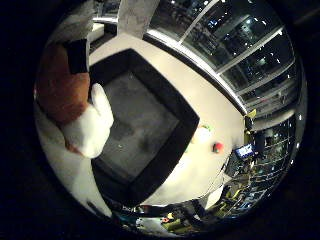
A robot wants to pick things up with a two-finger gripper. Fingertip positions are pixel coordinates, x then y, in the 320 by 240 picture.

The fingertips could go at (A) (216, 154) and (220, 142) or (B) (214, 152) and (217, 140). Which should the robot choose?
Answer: A

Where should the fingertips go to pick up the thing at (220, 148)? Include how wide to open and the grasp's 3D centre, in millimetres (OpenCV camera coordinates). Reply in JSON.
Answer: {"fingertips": [[216, 153], [220, 142]], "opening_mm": 90, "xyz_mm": [323, 315, 384]}

